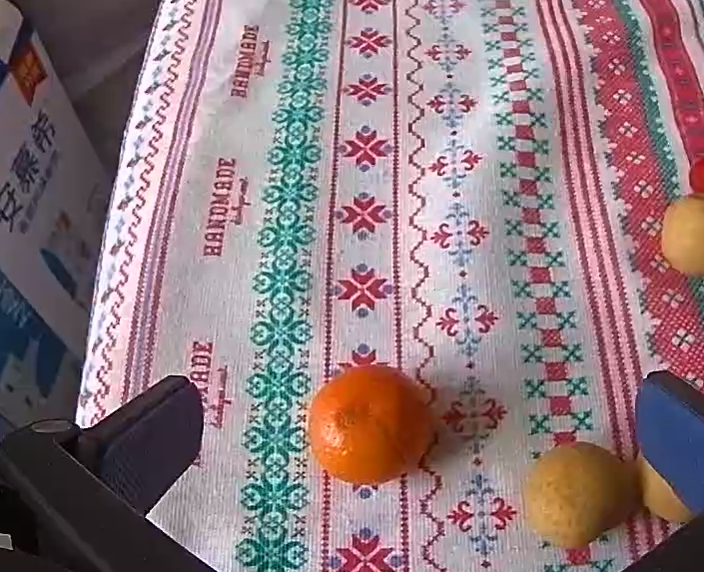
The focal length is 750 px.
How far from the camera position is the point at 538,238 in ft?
0.784

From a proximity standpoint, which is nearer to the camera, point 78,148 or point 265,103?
point 265,103

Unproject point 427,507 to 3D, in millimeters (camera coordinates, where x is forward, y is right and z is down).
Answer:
(199, 20, 61)

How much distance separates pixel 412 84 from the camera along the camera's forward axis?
277 mm

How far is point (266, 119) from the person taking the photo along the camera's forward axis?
0.270 meters

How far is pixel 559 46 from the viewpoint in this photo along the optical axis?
0.275 metres

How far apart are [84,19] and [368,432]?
463 millimetres

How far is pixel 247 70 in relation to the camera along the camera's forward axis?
11.24 inches

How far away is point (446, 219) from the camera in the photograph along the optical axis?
0.241m

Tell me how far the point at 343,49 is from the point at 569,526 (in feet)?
0.665

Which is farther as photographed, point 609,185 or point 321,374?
point 609,185

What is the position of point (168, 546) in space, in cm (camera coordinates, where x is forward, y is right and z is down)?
(7.4, -2.0, 2.8)

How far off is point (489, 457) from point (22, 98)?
41.5cm

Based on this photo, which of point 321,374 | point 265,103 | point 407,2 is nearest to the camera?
point 321,374

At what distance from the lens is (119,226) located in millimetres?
260

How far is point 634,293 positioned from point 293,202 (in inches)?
4.61

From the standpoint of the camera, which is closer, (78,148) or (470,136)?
(470,136)

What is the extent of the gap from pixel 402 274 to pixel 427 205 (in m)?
0.027

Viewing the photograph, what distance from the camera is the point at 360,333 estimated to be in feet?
0.748

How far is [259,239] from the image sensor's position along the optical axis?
0.246 m

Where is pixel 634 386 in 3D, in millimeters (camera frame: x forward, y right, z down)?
(211, 84, 32)

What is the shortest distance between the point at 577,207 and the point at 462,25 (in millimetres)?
99

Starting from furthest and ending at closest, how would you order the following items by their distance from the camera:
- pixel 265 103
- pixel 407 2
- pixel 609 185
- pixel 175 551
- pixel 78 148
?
pixel 78 148, pixel 407 2, pixel 265 103, pixel 609 185, pixel 175 551
